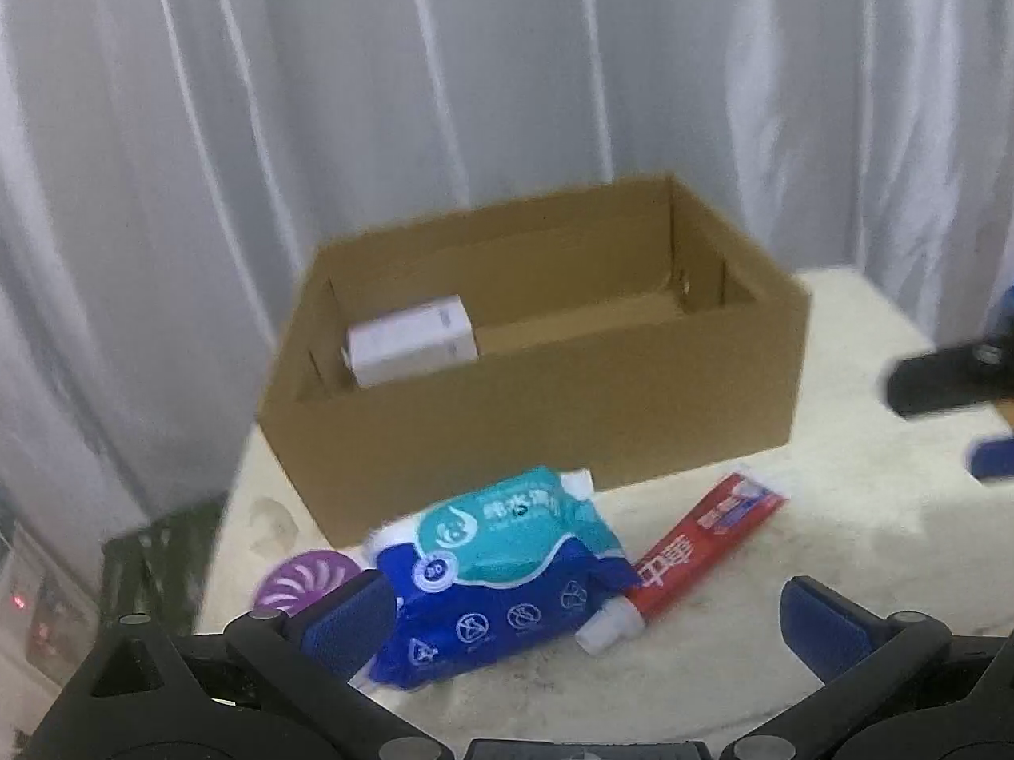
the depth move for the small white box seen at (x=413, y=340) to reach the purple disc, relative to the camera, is closer
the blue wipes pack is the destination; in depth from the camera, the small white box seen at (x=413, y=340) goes closer
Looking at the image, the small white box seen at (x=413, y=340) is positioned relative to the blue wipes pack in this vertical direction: up.
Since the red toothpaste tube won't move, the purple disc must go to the right in the image to meet it.
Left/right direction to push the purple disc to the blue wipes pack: right.
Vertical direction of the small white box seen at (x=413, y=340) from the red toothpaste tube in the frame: up
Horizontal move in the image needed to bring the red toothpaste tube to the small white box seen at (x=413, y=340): left.
